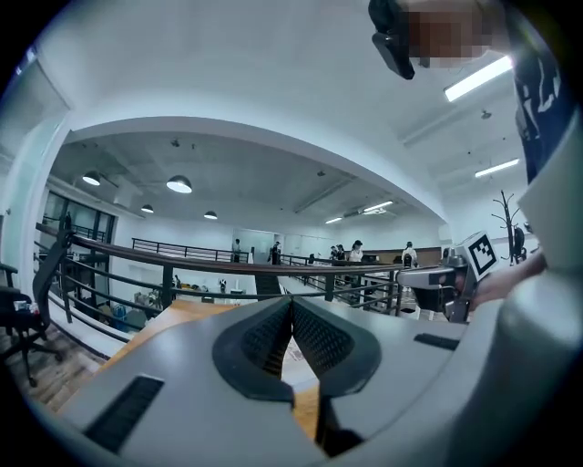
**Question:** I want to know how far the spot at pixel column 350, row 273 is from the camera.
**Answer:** roughly 45.3 inches

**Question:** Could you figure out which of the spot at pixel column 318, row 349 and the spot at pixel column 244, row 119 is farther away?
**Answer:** the spot at pixel column 244, row 119

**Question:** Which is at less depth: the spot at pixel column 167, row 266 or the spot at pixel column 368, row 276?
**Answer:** the spot at pixel column 167, row 266

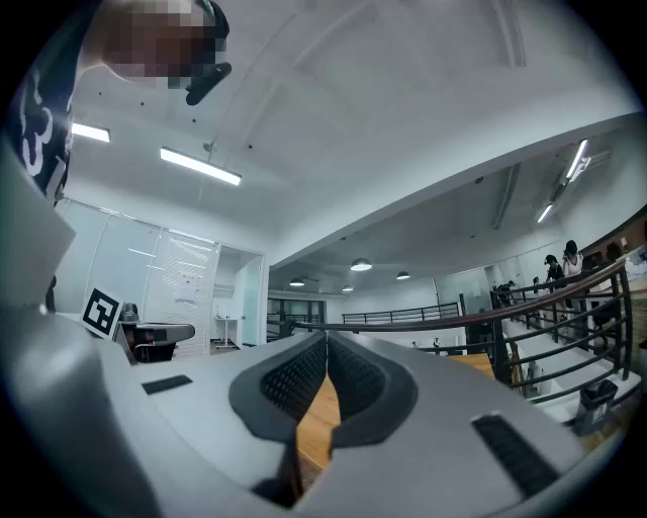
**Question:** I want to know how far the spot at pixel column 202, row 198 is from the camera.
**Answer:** roughly 101.1 inches

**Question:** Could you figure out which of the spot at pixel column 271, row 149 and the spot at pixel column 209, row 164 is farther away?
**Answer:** the spot at pixel column 271, row 149

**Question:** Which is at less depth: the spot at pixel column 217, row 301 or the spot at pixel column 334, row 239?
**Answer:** the spot at pixel column 334, row 239

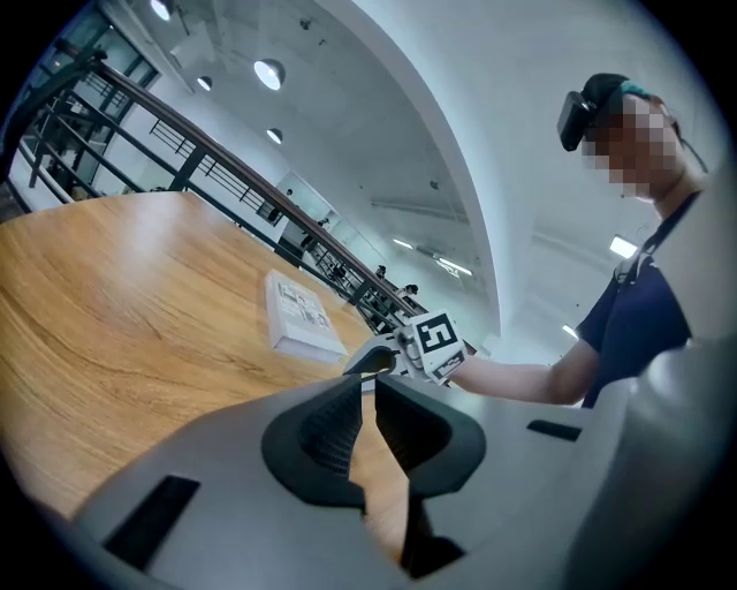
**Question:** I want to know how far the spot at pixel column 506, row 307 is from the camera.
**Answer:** roughly 116.9 inches

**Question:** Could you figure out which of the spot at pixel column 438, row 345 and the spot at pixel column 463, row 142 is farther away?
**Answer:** the spot at pixel column 463, row 142

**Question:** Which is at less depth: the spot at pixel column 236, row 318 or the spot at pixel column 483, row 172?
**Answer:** the spot at pixel column 236, row 318

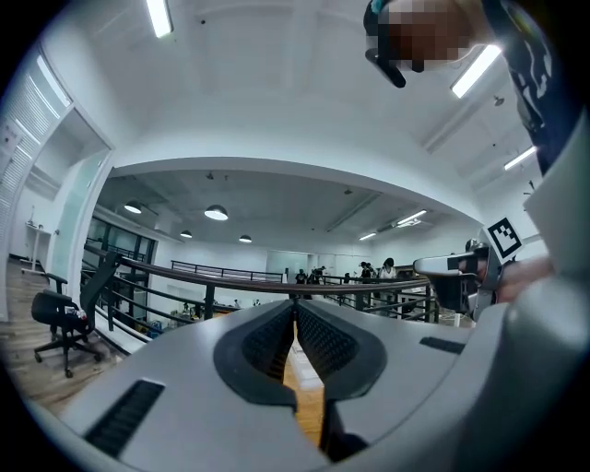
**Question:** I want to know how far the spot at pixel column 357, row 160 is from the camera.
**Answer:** roughly 56.5 inches

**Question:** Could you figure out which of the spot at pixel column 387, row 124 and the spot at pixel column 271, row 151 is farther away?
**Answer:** the spot at pixel column 387, row 124

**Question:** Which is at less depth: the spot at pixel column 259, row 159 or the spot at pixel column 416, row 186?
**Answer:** the spot at pixel column 259, row 159

